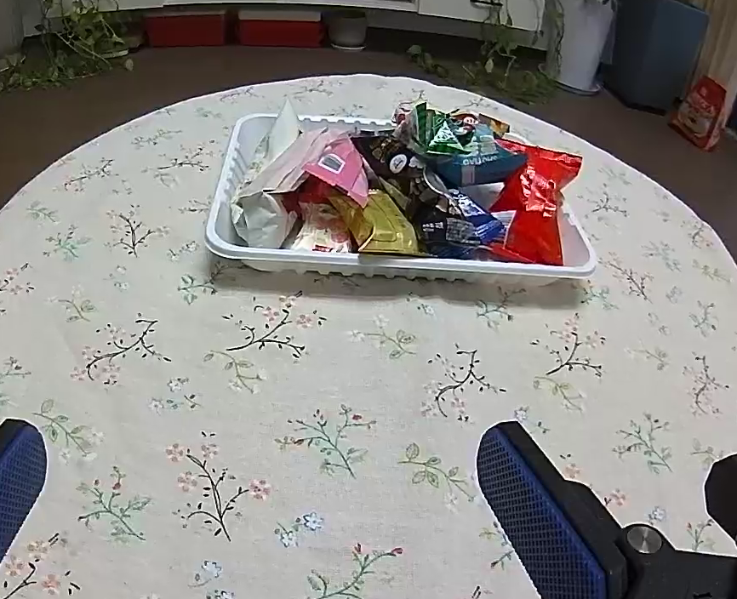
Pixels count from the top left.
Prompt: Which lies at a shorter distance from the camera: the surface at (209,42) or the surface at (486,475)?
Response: the surface at (486,475)

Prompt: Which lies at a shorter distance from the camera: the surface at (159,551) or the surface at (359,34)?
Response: the surface at (159,551)

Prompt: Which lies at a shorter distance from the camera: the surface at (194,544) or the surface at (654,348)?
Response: the surface at (194,544)

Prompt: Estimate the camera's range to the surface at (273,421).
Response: 10.1 inches

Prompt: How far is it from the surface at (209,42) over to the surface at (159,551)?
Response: 80.7 inches

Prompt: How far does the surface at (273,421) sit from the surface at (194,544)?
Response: 3.0 inches

